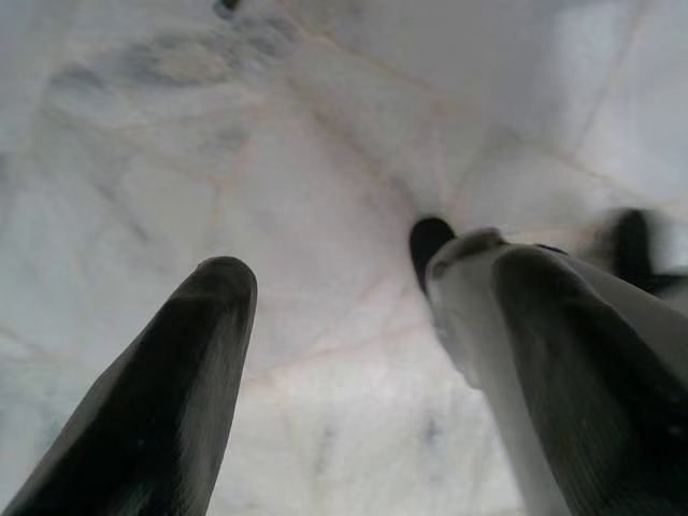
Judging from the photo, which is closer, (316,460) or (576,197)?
(576,197)

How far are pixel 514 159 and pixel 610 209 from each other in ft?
0.47

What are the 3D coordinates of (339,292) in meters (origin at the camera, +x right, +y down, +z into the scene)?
(-0.010, 0.051, 0.639)

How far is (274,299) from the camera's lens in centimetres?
65.3

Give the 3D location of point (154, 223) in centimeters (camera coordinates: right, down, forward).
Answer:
(-29.1, -5.3, 66.4)

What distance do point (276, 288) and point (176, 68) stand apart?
1.158 ft

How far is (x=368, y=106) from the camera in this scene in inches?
24.00

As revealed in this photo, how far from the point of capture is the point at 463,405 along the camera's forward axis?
0.64 meters

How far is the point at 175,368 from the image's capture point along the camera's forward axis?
62 millimetres

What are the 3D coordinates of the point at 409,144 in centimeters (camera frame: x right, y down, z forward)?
(8.8, -15.7, 60.9)

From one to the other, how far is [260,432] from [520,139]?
580 millimetres

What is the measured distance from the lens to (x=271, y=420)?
68.0 centimetres

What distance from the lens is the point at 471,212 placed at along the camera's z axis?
0.61 meters

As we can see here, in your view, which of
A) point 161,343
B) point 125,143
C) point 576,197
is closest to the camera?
point 161,343

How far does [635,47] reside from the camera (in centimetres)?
56.9

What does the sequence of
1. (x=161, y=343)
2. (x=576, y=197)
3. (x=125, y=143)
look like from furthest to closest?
(x=125, y=143) > (x=576, y=197) > (x=161, y=343)

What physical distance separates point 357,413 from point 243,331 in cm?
60.9

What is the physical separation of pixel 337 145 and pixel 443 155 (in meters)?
0.15

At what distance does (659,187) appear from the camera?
0.57m

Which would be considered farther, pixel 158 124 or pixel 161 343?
pixel 158 124

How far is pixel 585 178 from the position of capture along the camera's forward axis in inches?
23.01

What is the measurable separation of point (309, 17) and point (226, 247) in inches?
13.67
